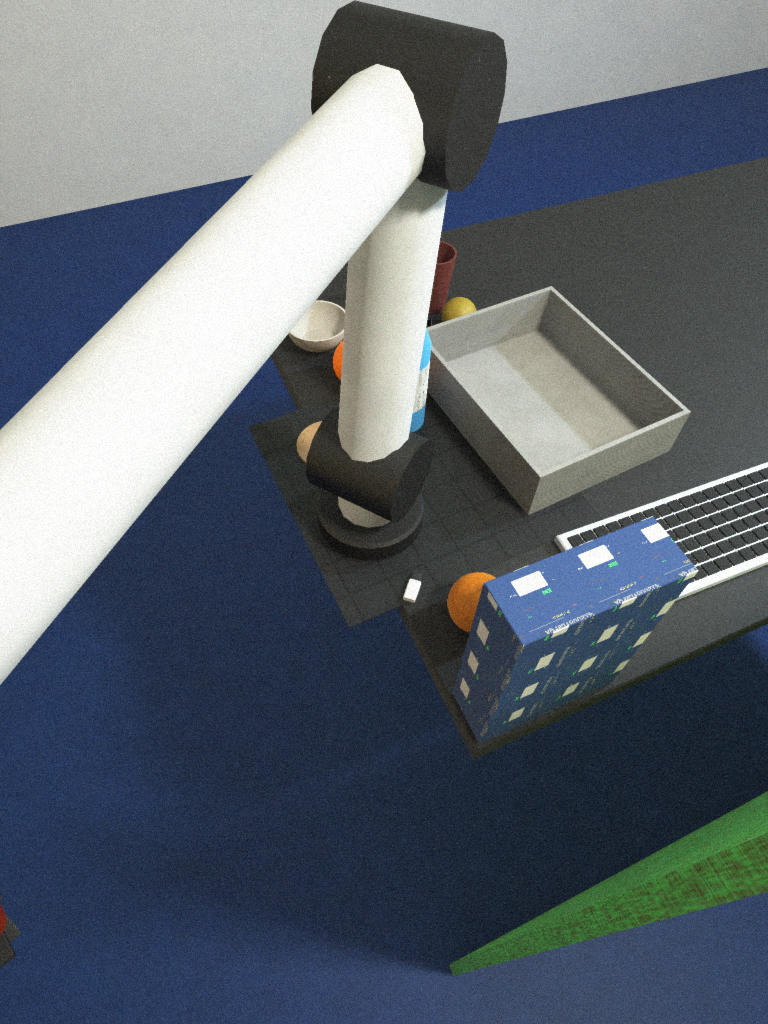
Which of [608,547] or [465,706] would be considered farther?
[465,706]

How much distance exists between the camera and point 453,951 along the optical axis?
136.2cm

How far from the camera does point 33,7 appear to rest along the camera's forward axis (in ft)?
7.853

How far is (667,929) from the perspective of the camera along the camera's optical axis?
1.393 m

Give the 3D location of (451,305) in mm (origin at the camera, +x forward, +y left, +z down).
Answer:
(1053, -107, -327)

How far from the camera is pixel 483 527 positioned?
862 millimetres

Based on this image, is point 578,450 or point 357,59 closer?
point 357,59

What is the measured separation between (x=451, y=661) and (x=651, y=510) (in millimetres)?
340

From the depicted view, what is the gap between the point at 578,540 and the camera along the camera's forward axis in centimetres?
83.3

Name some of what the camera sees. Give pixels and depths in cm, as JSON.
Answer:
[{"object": "bin", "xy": [548, 397], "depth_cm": 100.3}, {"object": "bowl", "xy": [319, 327], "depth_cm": 108.4}]

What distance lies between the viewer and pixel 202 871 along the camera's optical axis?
1.438m

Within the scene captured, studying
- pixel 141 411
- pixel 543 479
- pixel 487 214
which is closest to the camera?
pixel 141 411

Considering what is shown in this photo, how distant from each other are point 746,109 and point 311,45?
98.83 inches

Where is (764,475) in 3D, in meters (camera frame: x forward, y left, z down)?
(0.903, -0.517, -0.050)

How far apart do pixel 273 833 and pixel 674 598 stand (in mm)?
1217

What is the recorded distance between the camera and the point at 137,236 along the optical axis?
2.860m

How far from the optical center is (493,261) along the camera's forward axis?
1216 mm

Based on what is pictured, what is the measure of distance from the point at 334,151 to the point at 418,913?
1457mm
